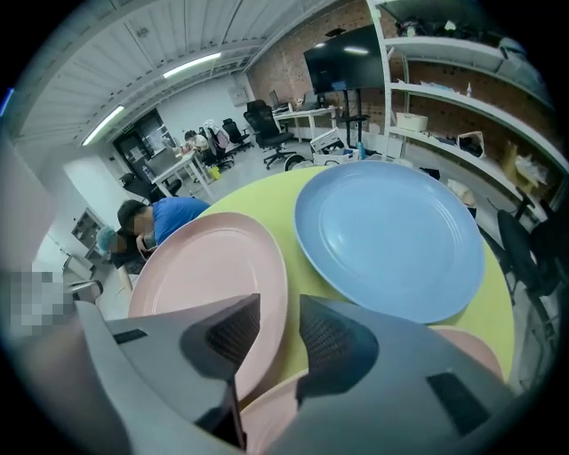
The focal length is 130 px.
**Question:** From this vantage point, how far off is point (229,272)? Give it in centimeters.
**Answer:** It's 16.8 centimeters away.

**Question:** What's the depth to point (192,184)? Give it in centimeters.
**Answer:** Roughly 291.5 centimeters from the viewpoint.

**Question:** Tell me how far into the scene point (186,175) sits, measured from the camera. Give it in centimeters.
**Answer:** It's 327.9 centimeters away.

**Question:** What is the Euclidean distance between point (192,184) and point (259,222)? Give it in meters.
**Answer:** roughly 3.700 meters

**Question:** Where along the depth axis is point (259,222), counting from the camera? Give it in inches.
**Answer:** Roughly 6.5 inches from the viewpoint.

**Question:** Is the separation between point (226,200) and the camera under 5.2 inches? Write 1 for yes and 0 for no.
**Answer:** 0

